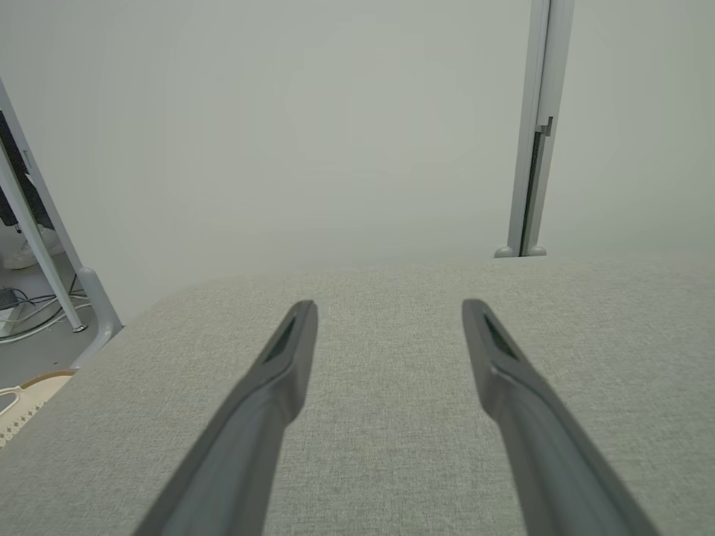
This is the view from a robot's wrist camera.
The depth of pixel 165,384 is 31.6 cm.
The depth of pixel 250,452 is 6.6 cm.
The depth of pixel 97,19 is 67.7 cm.
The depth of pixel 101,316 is 95.4 cm.
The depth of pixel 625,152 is 66.8 cm.
